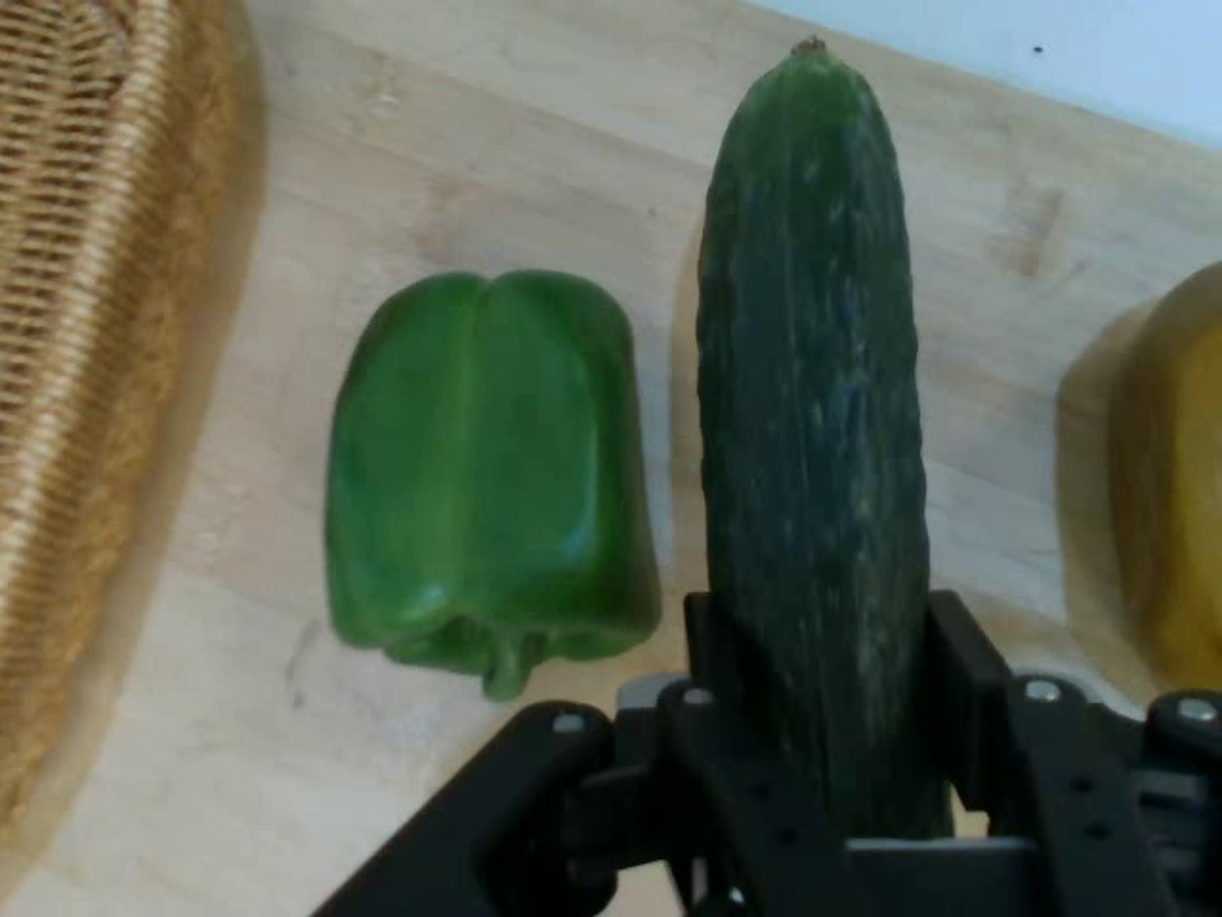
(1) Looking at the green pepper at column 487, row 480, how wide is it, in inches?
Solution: 2.5
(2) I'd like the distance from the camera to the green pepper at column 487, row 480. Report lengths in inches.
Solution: 8.7
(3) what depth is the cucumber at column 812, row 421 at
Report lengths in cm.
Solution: 15.7
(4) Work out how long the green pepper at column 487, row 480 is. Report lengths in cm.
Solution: 9.4
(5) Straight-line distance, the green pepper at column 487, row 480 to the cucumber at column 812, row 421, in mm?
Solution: 82
